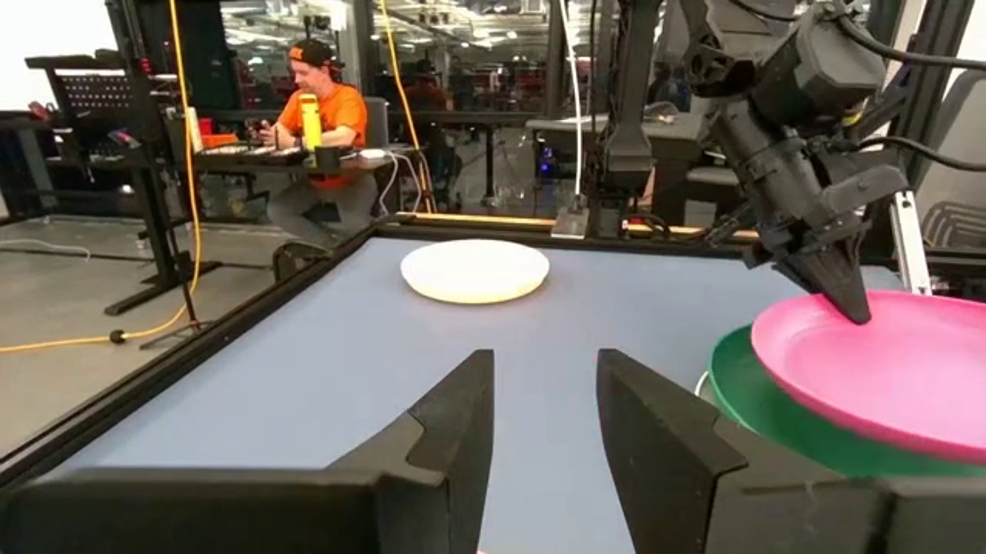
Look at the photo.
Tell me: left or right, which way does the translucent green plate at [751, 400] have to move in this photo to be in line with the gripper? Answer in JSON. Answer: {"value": "left"}
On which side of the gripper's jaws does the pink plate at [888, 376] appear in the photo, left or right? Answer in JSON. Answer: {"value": "right"}
